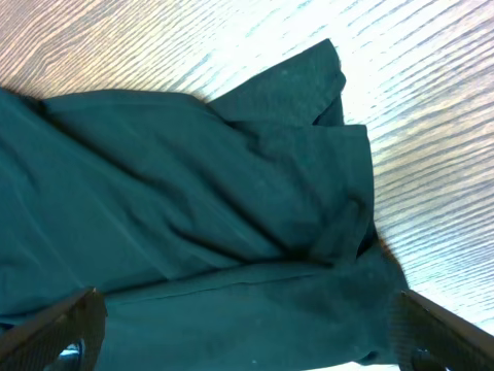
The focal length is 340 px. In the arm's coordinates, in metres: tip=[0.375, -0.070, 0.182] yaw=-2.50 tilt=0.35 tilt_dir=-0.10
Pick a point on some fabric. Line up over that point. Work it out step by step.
Fabric: pixel (177, 201)
Where the gripper would land: (308, 185)
Offset right in the picture ≈ -0.117 m
Offset up in the picture ≈ -0.021 m
Picture right, in the arm's axes = (cos(yaw), sin(yaw)) = (cos(-2.50), sin(-2.50)) = (-0.801, -0.598)
Picture up, in the arm's axes = (-sin(yaw), cos(yaw)) = (0.598, -0.801)
Move = offset right · picture right + offset up · picture up = -0.117 · (-0.801, -0.598) + (-0.021) · (0.598, -0.801) = (0.081, 0.087) m
New position = tip + move = (0.375, -0.070) + (0.081, 0.087) = (0.456, 0.017) m
Distance to move = √(0.081² + 0.087²) = 0.119 m
Lined up already (within 0.02 m)? 0.119 ≥ 0.02, so no
